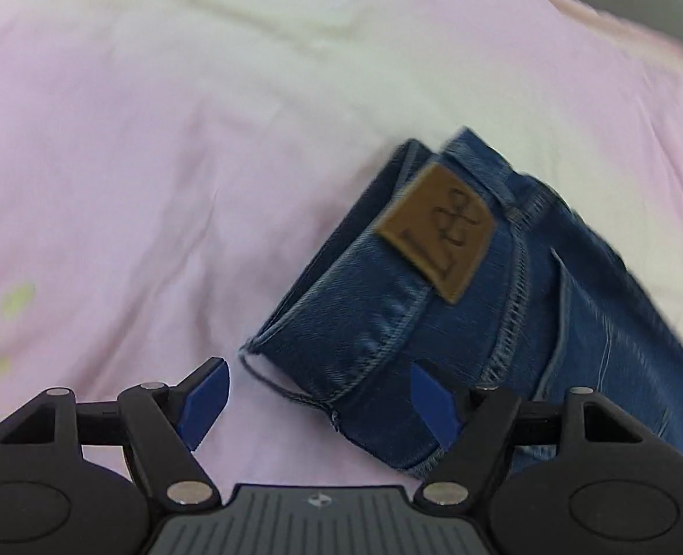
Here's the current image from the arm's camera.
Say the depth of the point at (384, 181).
0.256m.
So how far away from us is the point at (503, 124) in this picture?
0.343m.
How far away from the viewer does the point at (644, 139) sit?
0.463m.
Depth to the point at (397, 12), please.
0.356m.
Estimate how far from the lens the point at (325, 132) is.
0.265m.
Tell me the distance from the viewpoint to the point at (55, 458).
0.059m.
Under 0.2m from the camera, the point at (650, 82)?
No.
